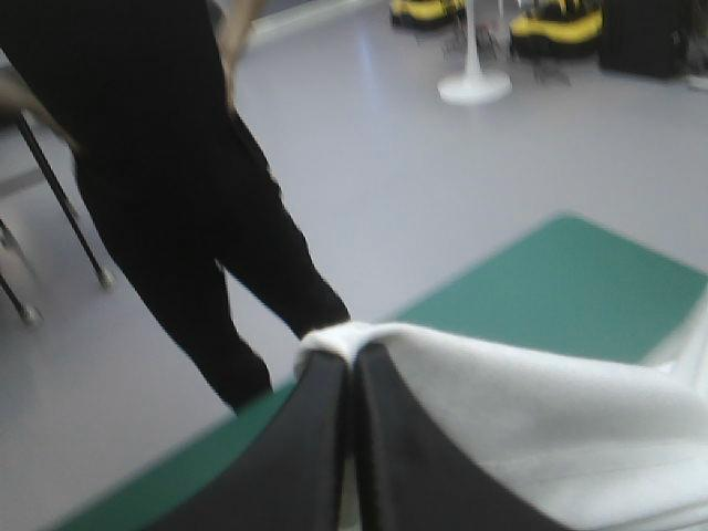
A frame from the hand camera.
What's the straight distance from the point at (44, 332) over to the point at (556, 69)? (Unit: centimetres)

About 346.8 cm.

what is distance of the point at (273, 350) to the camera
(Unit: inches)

Roughly 79.9 in.

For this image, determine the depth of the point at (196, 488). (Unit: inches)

The camera is 27.2 in from the point at (196, 488).

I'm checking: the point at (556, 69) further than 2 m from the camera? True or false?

True.

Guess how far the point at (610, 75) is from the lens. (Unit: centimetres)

349.3 cm from the camera.

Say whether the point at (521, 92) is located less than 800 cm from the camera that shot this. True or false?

True.

